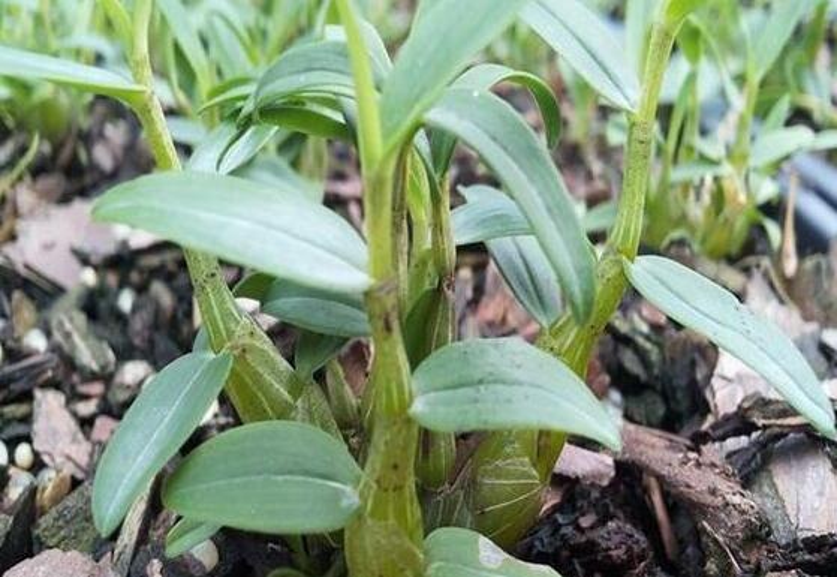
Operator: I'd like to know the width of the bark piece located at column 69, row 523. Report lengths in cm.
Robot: 1.0cm
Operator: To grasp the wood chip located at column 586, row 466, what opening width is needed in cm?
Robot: 0.6cm
